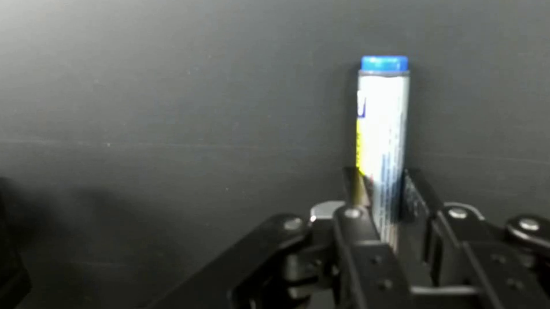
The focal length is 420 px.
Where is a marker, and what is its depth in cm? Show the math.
Position in the image: (383, 118)
Endpoints: (355, 150), (405, 153)
Apparent size = √((405 - 355)² + (153 - 150)²) = 50 px
True size ≈ 1.9 cm
Distance = focal length × true size / apparent size = 420 × 1.9 / 50 = 16.0 cm
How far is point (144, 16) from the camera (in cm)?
17.0
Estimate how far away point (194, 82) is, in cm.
17.6
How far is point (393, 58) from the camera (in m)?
0.16
